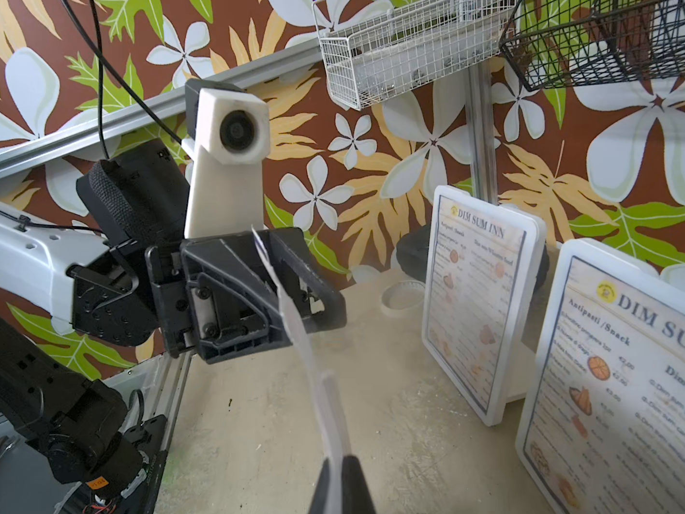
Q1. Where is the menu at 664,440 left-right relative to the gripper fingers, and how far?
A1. Right 18.3cm.

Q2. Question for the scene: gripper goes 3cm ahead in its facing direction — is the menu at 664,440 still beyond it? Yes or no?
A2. Yes.

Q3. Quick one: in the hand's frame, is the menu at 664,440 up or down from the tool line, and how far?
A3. Down 6.5cm.

